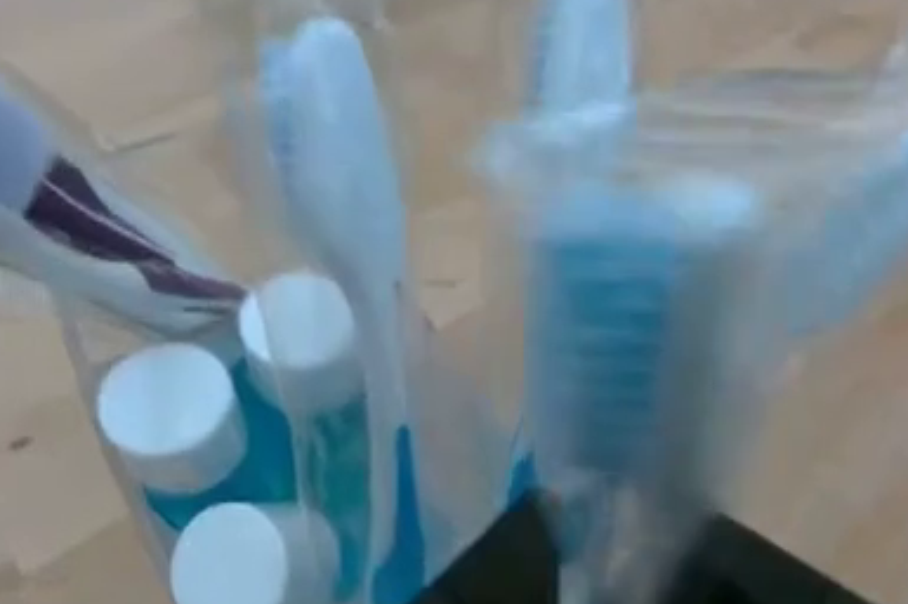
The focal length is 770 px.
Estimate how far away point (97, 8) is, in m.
0.317
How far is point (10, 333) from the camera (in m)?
0.239
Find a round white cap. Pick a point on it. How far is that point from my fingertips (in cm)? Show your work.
Where the fingertips would meet: at (600, 511), depth ~ 11.0 cm
Round white cap: at (163, 404), depth ~ 13.3 cm
Forward = object depth - fingertip depth = 13.3 - 11.0 = 2.3 cm
Right of the fingertips ~ -7.4 cm
Down from the fingertips ~ -1.4 cm
Straight-line distance = sqrt(forward**2 + right**2 + down**2) = sqrt(2.3**2 + (-7.4)**2 + (-1.4)**2) = 7.9 cm
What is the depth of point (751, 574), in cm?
7.6
